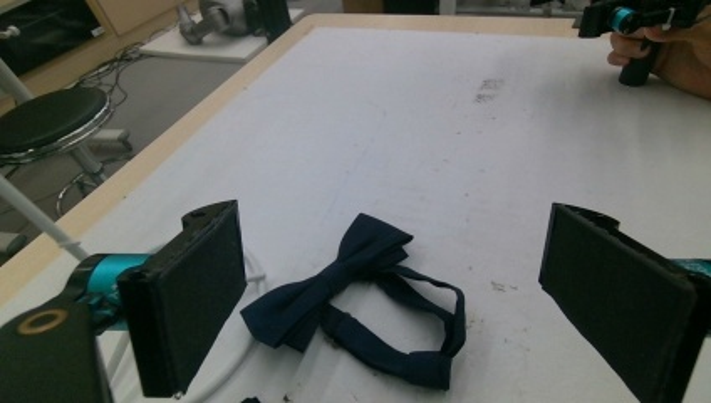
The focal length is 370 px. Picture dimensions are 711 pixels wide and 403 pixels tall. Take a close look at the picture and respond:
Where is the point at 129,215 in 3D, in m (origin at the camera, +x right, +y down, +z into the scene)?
(-0.206, 0.013, 0.331)

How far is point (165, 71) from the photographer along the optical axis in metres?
2.15

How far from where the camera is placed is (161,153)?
0.42 metres

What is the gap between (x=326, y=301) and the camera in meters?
0.23

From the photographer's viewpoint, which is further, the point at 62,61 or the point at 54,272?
the point at 62,61

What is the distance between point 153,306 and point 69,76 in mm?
2793

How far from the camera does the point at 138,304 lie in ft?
0.20

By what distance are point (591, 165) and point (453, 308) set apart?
0.585 feet

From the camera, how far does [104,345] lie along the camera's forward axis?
0.801 ft

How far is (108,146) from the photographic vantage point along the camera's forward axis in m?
1.60

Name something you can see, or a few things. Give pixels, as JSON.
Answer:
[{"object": "bow tie", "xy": [356, 298]}]

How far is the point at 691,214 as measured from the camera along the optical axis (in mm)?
254

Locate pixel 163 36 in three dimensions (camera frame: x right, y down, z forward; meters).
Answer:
(-1.303, -1.119, 2.449)

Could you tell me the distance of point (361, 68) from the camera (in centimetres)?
46.6

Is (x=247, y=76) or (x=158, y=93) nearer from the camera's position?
(x=247, y=76)

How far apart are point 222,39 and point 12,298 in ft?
7.62

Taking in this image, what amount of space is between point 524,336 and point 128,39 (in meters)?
2.98

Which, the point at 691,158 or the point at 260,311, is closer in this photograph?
the point at 260,311
